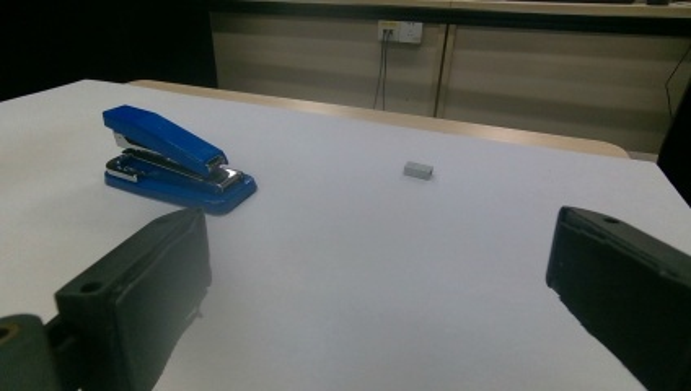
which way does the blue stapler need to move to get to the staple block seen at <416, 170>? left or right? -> right
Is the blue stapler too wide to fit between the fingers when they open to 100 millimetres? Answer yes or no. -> No
